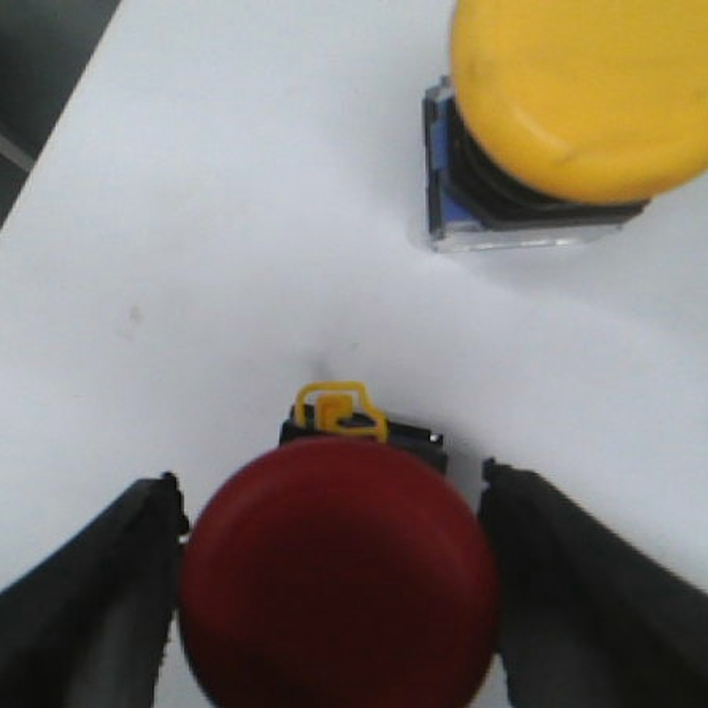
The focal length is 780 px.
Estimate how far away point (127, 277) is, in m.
0.170
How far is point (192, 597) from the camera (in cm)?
9.3
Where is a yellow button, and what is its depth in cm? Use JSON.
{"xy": [604, 102], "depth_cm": 9.1}
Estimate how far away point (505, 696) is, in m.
0.162
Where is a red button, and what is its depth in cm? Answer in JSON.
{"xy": [338, 567], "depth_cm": 9.1}
